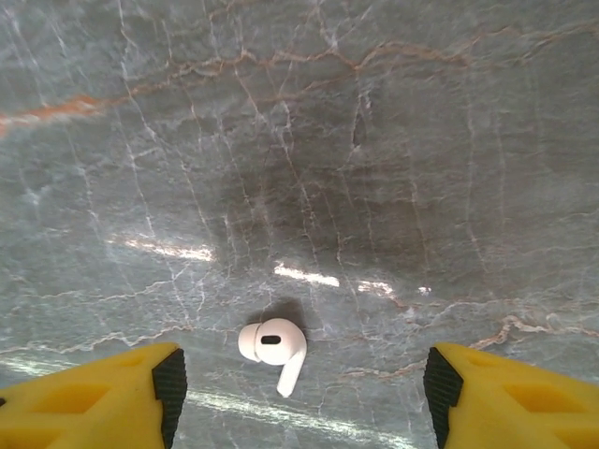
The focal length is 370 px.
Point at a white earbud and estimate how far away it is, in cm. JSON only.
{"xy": [275, 341], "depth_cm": 11.9}
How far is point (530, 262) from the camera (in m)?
0.118
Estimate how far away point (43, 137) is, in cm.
11.8
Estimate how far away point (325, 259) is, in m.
0.123
